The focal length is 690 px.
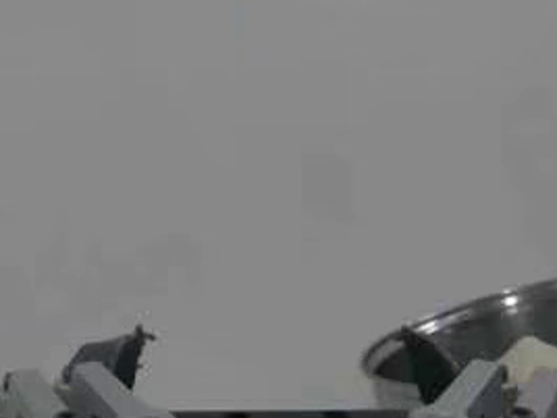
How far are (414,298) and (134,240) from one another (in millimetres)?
290

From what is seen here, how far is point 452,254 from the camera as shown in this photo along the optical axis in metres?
0.720

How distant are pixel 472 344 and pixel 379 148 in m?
0.256

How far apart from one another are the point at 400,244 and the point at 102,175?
30.7 centimetres

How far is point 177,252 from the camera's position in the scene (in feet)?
2.197

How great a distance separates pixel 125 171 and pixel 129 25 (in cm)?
14.4

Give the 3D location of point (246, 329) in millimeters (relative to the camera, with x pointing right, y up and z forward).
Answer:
(-33, -119, 681)

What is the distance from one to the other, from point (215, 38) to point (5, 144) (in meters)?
0.230

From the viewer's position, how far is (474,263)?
0.724 meters

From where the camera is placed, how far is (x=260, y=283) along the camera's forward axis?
0.684 meters

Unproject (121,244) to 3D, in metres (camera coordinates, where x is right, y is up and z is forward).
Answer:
(-0.153, -0.034, 0.660)

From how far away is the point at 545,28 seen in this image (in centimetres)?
76.1

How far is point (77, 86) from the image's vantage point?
0.654 m

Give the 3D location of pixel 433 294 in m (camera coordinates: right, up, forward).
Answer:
(0.157, -0.087, 0.713)

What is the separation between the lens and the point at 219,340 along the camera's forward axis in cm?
67.6

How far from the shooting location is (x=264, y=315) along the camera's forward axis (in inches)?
26.96

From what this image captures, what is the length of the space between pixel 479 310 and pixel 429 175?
0.223 meters

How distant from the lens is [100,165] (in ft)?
2.156
